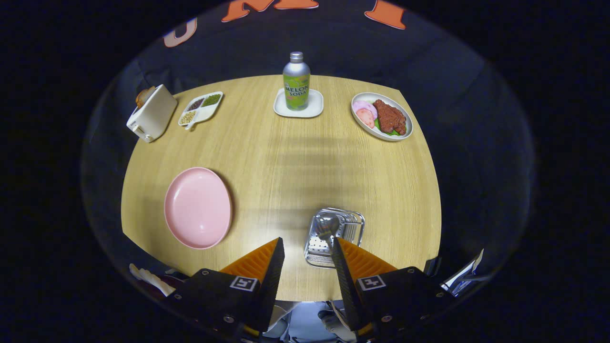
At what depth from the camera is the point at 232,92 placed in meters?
0.426

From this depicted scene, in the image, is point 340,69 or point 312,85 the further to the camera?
point 340,69

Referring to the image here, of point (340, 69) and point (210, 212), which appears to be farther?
point (340, 69)

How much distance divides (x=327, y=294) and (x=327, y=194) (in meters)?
0.256

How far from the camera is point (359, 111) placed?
37.2 cm

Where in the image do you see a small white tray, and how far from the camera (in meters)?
(314, 106), 0.393 meters

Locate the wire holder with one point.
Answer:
(352,228)

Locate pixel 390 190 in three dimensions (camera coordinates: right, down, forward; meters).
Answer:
(0.188, 0.032, 0.325)

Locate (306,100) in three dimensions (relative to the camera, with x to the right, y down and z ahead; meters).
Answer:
(-0.007, -0.230, 0.355)

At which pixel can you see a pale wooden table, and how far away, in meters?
[286,166], 0.336 meters

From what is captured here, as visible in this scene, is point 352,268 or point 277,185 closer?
point 352,268

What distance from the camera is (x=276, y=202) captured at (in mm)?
309

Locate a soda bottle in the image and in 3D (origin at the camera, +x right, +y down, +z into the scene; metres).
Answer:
[296,80], at (-0.026, -0.238, 0.271)

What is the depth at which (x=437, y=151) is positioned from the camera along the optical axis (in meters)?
0.603

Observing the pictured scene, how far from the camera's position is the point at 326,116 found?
391mm

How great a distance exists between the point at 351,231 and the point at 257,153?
0.285 meters

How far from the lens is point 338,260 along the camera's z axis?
0.104 metres

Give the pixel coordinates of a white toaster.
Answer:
(152, 113)

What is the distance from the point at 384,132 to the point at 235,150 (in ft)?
1.273

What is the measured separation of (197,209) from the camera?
0.285 metres

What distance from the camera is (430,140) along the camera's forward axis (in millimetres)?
634

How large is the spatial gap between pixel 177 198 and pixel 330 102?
0.517 metres

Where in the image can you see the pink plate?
(198, 207)
